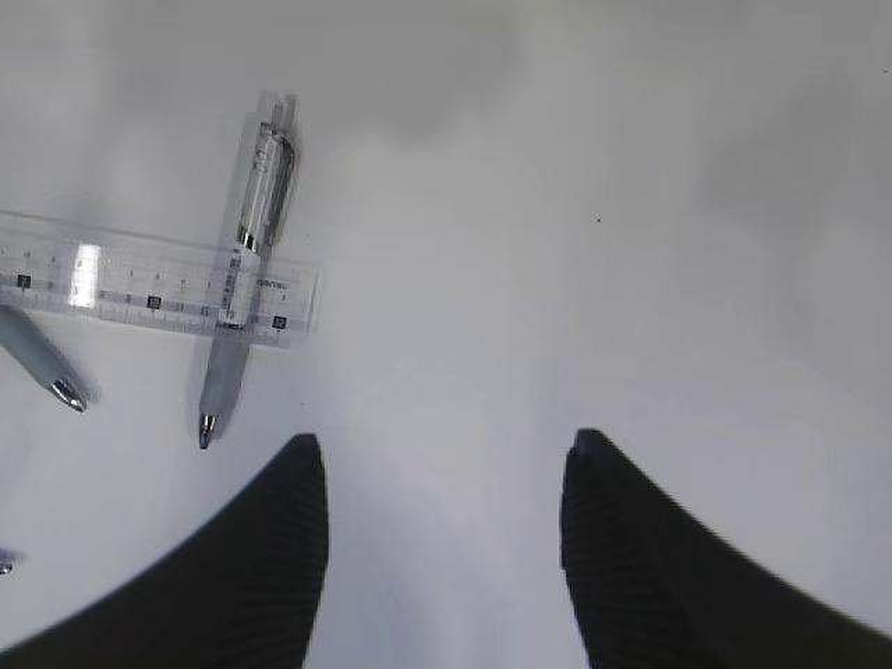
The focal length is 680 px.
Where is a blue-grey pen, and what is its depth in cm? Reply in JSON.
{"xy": [265, 202], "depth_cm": 28.2}
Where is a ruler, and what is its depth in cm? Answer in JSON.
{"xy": [60, 265], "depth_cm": 27.8}
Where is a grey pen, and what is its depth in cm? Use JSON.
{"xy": [22, 340], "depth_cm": 27.9}
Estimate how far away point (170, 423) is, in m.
0.298
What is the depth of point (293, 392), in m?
0.302
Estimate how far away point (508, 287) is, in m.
0.306
